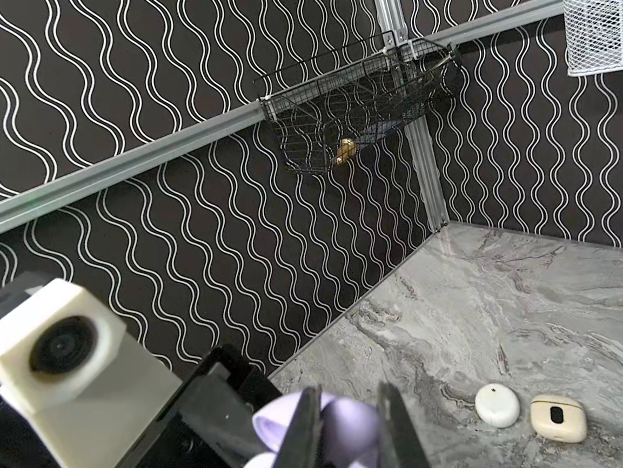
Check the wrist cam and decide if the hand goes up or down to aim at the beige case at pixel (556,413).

down

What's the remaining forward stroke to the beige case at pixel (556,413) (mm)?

about 189 mm

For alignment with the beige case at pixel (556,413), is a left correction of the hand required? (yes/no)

no

